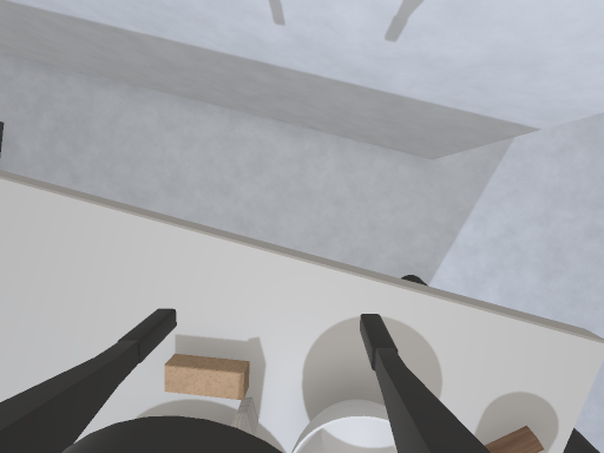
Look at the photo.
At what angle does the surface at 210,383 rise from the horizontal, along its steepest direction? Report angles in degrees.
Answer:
About 0 deg
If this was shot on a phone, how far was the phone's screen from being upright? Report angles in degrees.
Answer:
About 81 deg
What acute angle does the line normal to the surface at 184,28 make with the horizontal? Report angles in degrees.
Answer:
About 0 deg
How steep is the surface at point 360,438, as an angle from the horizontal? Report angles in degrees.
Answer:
About 0 deg
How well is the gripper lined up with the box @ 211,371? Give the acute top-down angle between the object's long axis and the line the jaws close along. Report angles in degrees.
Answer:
About 2 deg
